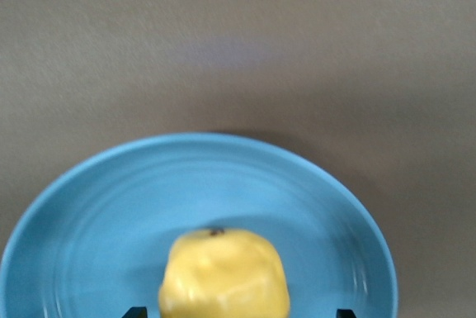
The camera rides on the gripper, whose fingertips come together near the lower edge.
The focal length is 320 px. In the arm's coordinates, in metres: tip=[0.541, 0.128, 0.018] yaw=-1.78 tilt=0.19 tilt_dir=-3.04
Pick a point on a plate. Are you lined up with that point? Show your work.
Plate: pixel (99, 224)
Spot straight below the gripper: (245, 315)
Error right in the picture ≈ -0.073 m
Error up in the picture ≈ 0.047 m
Picture right, in the arm's axes = (cos(yaw), sin(yaw)) = (cos(-1.78), sin(-1.78)) = (-0.208, -0.978)
Picture up, in the arm's axes = (-sin(yaw), cos(yaw)) = (0.978, -0.208)
Move = error right * picture right + error up * picture up = -0.073 * (-0.208, -0.978) + 0.047 * (0.978, -0.208) = (0.061, 0.062) m
Target = tip + move = (0.541, 0.128) + (0.061, 0.062) = (0.602, 0.190) m
Distance to move = sqrt(0.061^2 + 0.062^2) = 0.087 m
Lined up (within 0.02 m)? 0.087 >= 0.02, so no
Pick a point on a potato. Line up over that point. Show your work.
Potato: pixel (223, 310)
Spot straight below the gripper: (245, 315)
Error right in the picture ≈ -0.008 m
Error up in the picture ≈ 0.024 m
Picture right, in the arm's axes = (cos(yaw), sin(yaw)) = (cos(-1.78), sin(-1.78)) = (-0.208, -0.978)
Picture up, in the arm's axes = (-sin(yaw), cos(yaw)) = (0.978, -0.208)
Move = error right * picture right + error up * picture up = -0.008 * (-0.208, -0.978) + 0.024 * (0.978, -0.208) = (0.025, 0.003) m
Target = tip + move = (0.541, 0.128) + (0.025, 0.003) = (0.566, 0.131) m
Distance to move = sqrt(0.025^2 + 0.003^2) = 0.025 m
Lined up before the move (within 0.02 m)? 0.025 >= 0.02, so no
